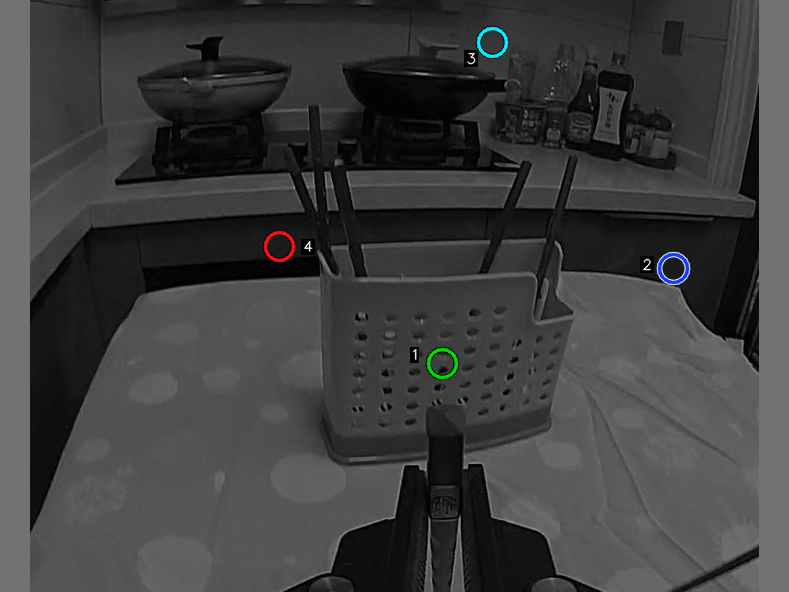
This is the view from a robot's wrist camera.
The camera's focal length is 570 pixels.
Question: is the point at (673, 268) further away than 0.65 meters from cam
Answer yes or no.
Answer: Yes.

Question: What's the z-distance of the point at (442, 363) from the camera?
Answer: 0.384 meters.

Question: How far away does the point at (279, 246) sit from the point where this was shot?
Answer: 0.921 meters.

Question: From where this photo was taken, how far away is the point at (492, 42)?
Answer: 1.402 meters.

